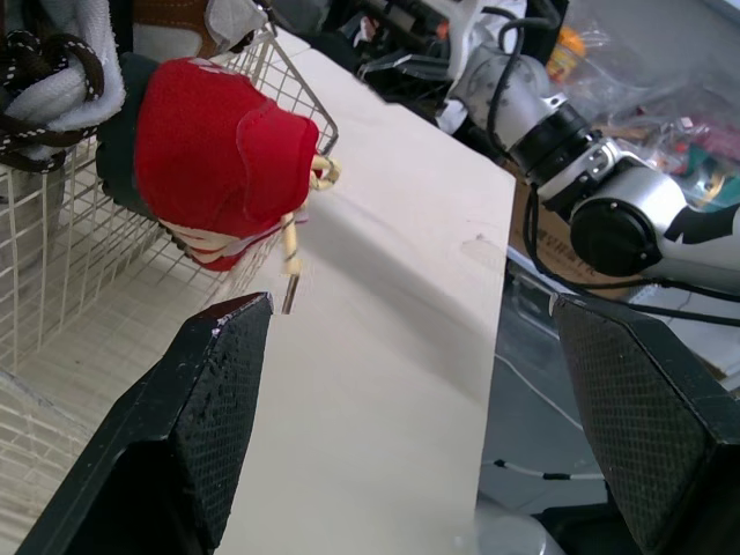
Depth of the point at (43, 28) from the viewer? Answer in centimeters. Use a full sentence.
In camera coordinates, the point at (43, 28) has a depth of 12.2 cm.
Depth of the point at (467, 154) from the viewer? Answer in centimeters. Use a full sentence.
In camera coordinates, the point at (467, 154) has a depth of 71.3 cm.
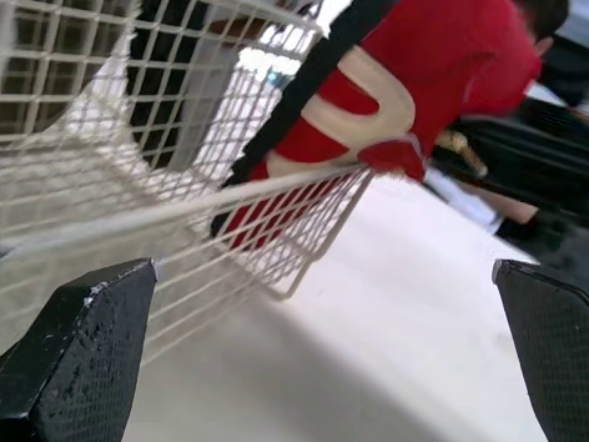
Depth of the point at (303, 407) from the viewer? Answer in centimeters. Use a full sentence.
In camera coordinates, the point at (303, 407) has a depth of 24.2 cm.
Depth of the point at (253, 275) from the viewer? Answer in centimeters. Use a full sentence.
In camera coordinates, the point at (253, 275) has a depth of 30.3 cm.
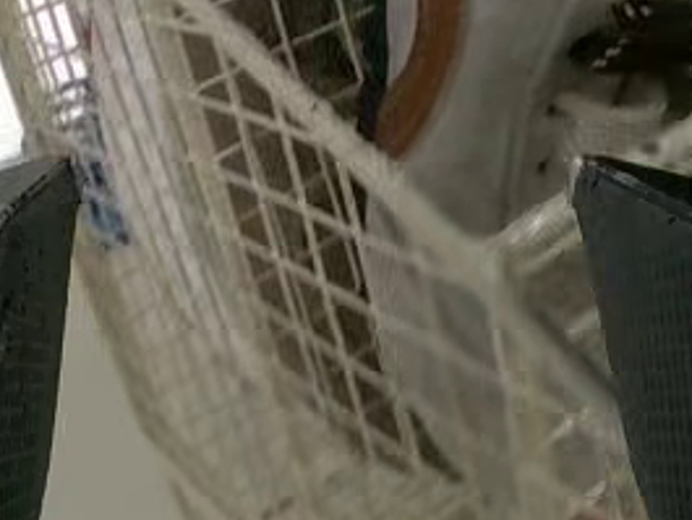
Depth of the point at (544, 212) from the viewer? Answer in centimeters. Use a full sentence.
In camera coordinates, the point at (544, 212) has a depth of 12.5 cm.
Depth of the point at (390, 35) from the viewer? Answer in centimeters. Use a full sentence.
In camera coordinates, the point at (390, 35) has a depth of 14.2 cm.
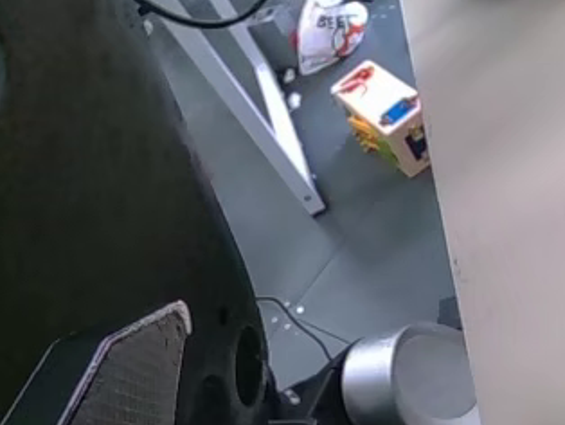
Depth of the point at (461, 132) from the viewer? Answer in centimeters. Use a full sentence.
In camera coordinates, the point at (461, 132) has a depth of 36.2 cm.
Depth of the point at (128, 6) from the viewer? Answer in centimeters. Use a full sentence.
In camera coordinates, the point at (128, 6) has a depth of 20.2 cm.
